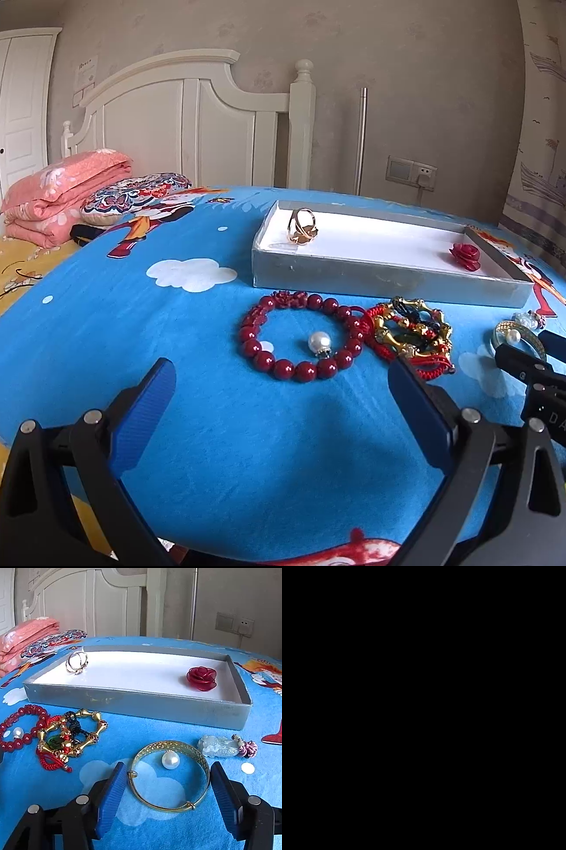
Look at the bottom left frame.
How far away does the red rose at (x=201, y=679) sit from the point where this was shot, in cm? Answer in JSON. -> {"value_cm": 22.1}
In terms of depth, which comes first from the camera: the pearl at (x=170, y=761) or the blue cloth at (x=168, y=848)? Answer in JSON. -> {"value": "blue cloth"}
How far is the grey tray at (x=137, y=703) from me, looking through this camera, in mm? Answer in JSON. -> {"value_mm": 176}
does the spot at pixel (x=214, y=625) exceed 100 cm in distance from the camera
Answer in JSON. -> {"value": false}
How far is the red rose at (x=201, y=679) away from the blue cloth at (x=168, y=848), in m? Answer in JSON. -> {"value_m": 0.200}
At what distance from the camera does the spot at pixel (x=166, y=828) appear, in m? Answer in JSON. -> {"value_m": 0.091}
